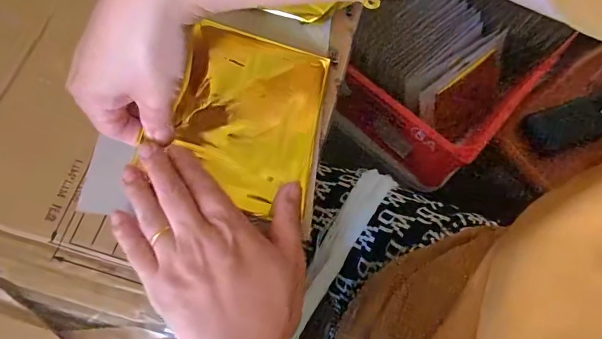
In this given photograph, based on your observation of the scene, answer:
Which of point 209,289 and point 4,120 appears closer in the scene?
point 209,289

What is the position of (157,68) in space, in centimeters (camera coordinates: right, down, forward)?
(-8.2, -5.8, 22.7)

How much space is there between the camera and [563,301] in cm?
17.5

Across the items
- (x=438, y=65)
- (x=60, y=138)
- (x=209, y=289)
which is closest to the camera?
(x=209, y=289)

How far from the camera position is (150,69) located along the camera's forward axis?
22.7cm

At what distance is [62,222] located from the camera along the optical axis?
27.9cm

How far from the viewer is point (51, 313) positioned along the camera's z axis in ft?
0.852

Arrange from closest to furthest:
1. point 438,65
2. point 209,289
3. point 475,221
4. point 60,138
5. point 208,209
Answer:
point 209,289 → point 208,209 → point 60,138 → point 475,221 → point 438,65

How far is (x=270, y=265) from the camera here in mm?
240

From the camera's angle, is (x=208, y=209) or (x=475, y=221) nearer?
(x=208, y=209)

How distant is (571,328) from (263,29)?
0.270m

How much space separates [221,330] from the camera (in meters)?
0.219

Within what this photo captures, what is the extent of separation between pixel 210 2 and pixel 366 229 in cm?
35.1

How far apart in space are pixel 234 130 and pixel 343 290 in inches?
11.36

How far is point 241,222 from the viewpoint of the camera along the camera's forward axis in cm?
25.2

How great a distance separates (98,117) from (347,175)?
0.376 metres

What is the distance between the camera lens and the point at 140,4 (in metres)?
0.204

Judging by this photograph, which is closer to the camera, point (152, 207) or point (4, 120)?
point (152, 207)

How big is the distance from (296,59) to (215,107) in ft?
0.251

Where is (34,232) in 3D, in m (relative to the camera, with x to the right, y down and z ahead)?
(-0.184, 0.044, 0.275)

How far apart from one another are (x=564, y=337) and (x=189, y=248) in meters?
0.192

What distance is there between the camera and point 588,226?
0.173 metres

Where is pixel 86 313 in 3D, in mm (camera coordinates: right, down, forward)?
(-140, 94, 262)
